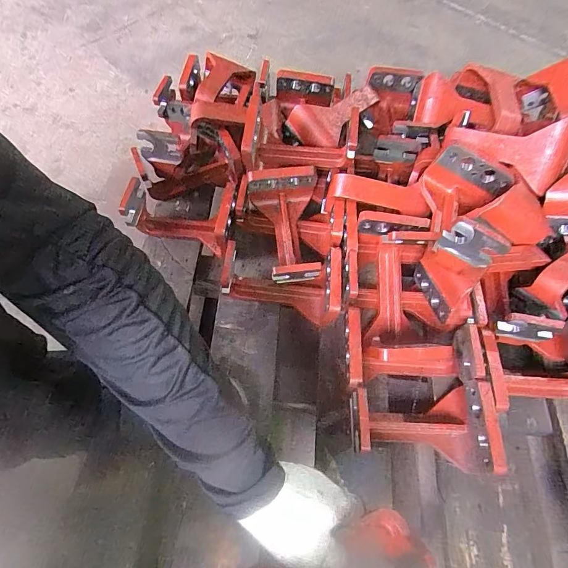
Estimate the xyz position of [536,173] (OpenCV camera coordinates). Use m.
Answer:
(0.342, -0.150, 0.505)

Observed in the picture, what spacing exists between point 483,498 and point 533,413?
0.151 meters

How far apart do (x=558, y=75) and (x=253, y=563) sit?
89.5cm

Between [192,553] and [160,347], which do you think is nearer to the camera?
[160,347]

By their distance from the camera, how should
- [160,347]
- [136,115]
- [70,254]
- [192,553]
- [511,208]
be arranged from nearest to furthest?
[70,254]
[160,347]
[192,553]
[511,208]
[136,115]

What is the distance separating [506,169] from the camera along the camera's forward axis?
1.741 feet

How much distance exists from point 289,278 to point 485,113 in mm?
423

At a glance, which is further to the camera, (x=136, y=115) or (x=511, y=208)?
(x=136, y=115)

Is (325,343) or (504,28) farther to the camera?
(504,28)

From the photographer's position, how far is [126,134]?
0.925 meters

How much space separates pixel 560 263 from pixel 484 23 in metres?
1.006

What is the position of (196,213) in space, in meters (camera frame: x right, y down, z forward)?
(-0.162, -0.131, 0.694)

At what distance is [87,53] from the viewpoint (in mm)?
1107

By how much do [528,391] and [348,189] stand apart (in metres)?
0.389

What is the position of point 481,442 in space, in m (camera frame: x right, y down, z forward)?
(0.235, 0.190, 0.446)

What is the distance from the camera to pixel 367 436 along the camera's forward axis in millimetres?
421

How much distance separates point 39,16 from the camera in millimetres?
1197

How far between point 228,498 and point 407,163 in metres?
0.566

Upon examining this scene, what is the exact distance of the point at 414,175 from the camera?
0.598 metres

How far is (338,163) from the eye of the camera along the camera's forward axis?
60.9cm

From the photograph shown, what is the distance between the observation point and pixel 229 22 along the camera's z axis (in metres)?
1.211

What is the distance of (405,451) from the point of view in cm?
57.9

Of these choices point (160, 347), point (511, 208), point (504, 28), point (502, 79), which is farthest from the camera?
point (504, 28)
